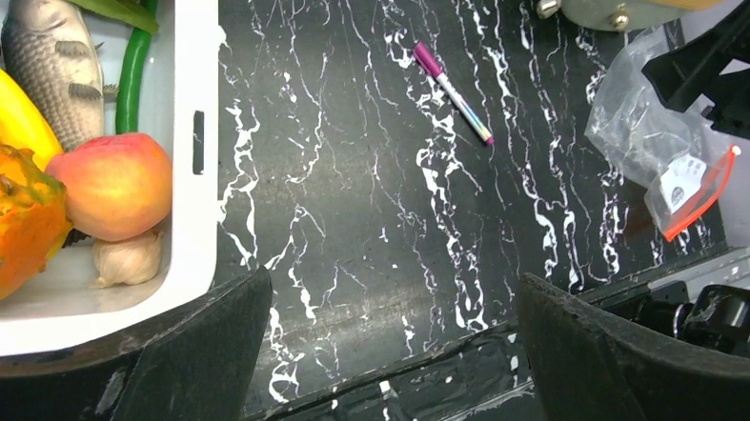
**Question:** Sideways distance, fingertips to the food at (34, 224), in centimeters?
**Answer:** 19 centimeters left

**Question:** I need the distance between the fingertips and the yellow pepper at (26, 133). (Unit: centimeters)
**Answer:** 28 centimeters

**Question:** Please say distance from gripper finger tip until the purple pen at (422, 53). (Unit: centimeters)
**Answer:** 37 centimeters

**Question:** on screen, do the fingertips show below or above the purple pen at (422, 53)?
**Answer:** below

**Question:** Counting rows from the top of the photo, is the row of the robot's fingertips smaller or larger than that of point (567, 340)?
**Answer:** smaller

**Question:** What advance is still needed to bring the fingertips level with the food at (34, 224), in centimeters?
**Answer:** 5 centimeters

